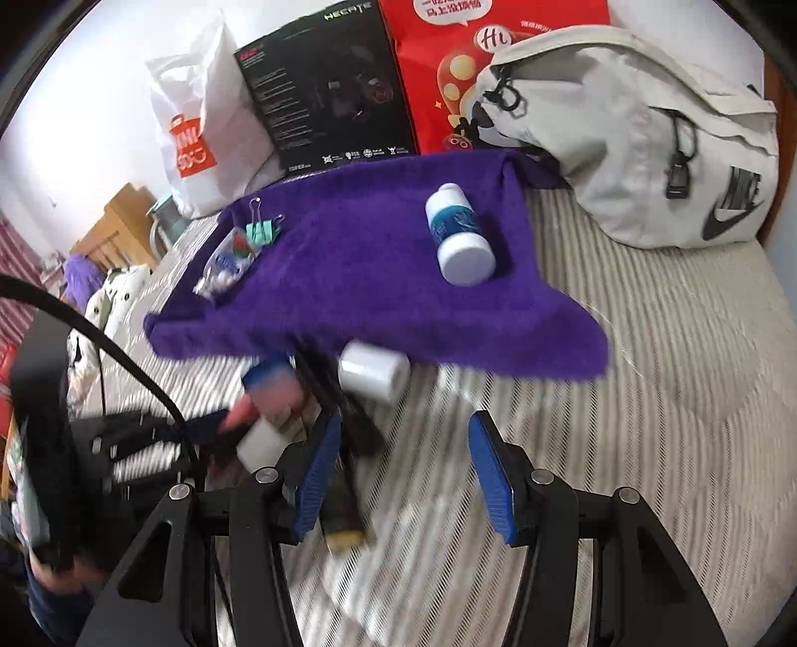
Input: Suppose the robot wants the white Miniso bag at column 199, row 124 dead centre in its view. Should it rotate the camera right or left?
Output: left
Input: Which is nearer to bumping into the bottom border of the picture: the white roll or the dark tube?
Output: the dark tube
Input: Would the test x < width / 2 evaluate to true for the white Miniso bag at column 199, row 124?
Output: yes
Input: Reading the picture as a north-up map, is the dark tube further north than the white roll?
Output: no
